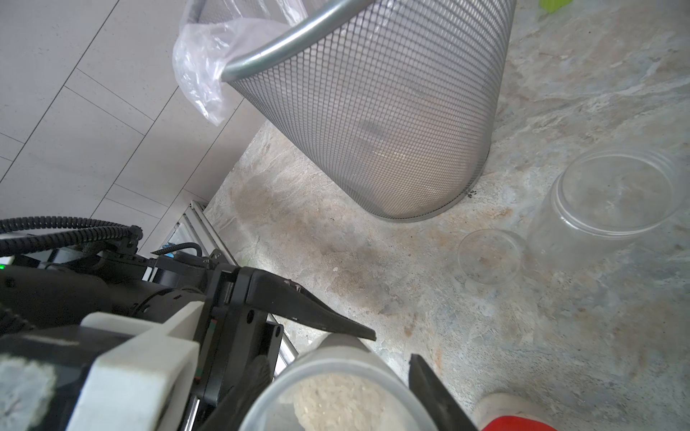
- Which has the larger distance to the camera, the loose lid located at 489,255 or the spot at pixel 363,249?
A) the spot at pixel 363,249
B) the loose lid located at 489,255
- A)
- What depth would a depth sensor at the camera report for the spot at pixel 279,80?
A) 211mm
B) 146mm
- B)
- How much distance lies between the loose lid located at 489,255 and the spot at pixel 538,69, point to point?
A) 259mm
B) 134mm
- A)
